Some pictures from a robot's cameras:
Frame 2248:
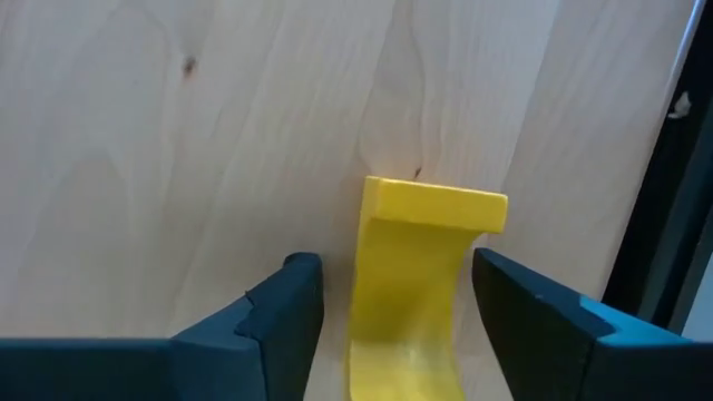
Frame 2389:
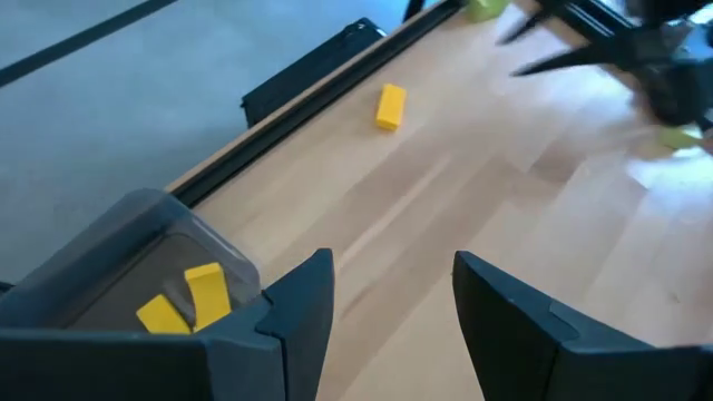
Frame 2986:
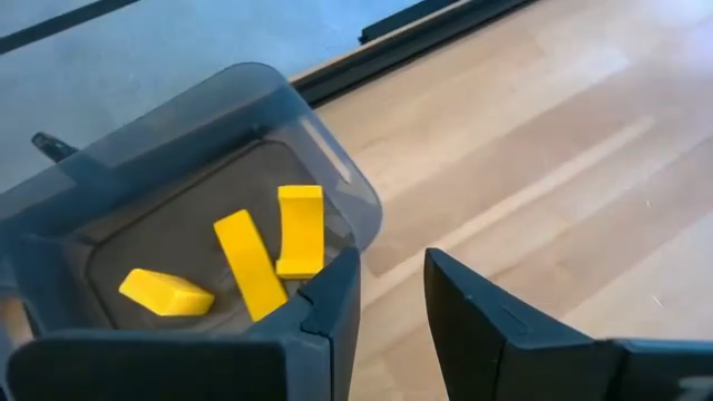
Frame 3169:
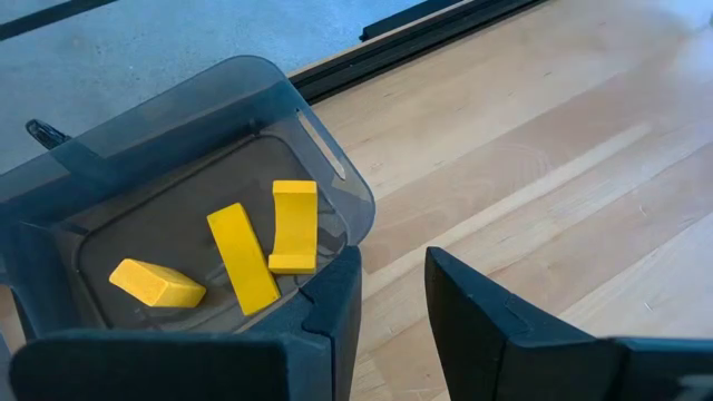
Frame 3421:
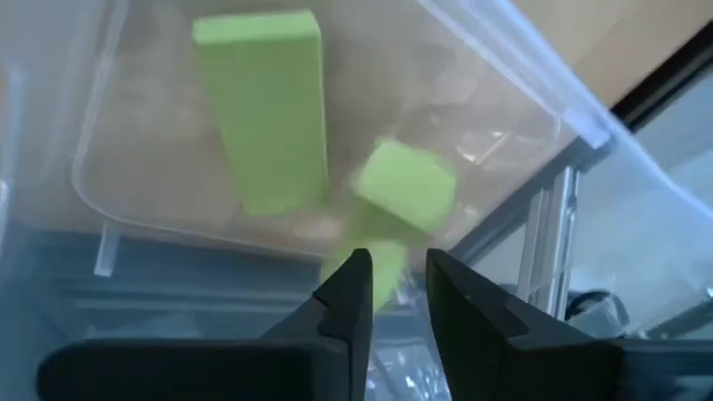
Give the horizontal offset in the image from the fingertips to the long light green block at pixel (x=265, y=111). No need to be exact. left: 4 centimeters
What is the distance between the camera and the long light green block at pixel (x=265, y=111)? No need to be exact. 10 centimeters
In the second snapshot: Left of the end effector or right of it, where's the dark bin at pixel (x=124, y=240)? left
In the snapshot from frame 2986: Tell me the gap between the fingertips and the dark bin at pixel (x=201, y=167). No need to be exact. 22 centimeters
